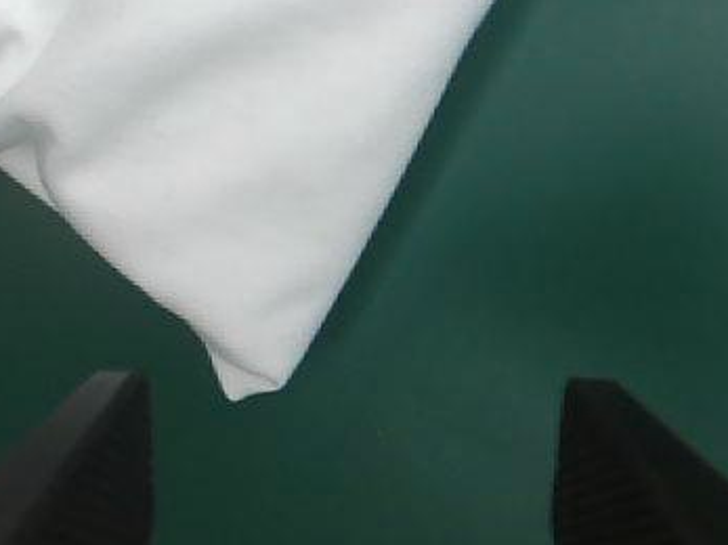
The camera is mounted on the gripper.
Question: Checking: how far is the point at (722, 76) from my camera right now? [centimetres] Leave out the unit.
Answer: 20.1

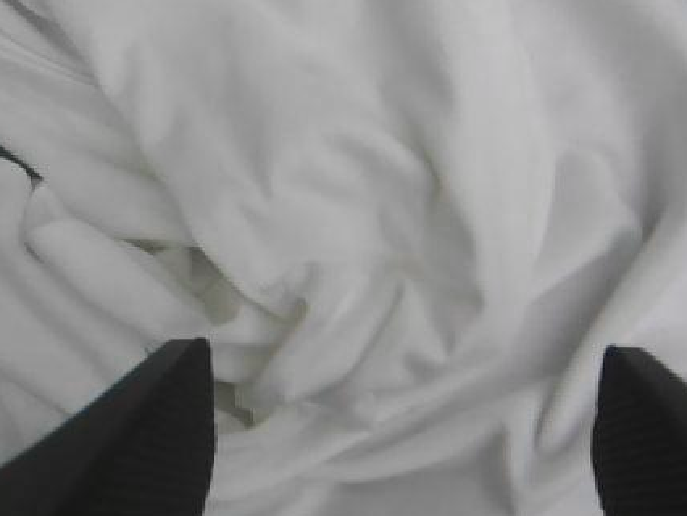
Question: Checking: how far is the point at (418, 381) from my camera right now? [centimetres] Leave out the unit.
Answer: 23.5

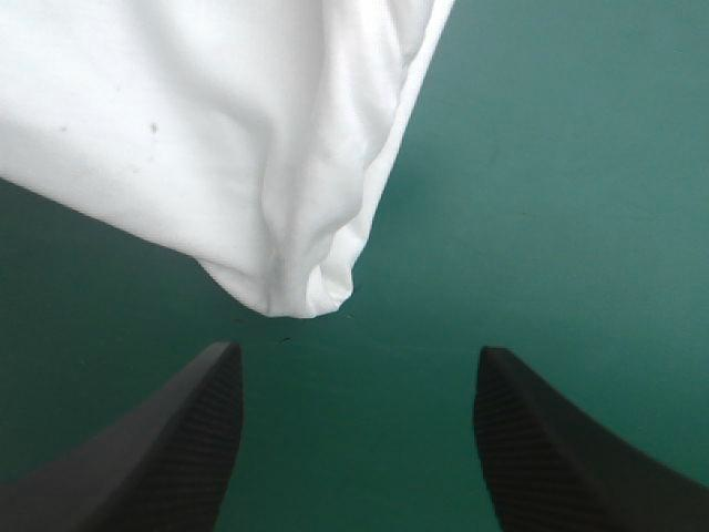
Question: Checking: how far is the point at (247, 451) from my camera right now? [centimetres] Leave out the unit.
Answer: 22.5

